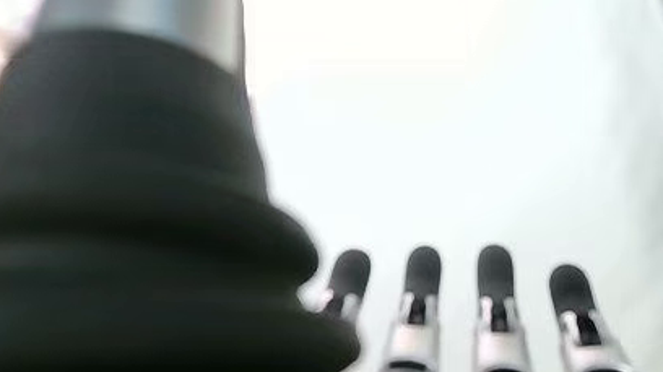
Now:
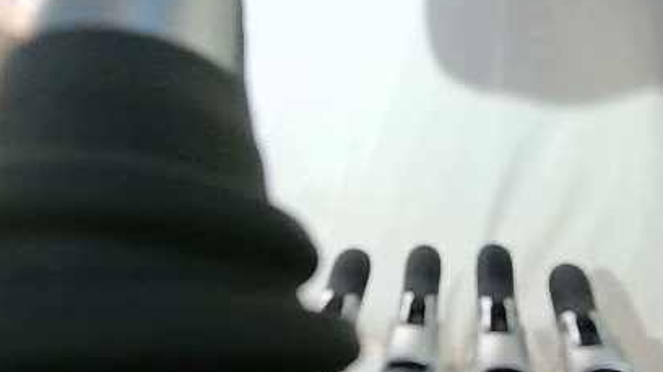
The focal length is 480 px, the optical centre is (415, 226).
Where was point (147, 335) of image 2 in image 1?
on the gripper
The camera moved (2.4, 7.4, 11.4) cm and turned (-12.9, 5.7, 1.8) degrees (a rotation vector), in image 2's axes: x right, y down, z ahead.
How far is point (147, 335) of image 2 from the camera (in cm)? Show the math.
Match in image 1: it moves with the camera, so can't triangulate
Estimated depth ~ 5.0 cm
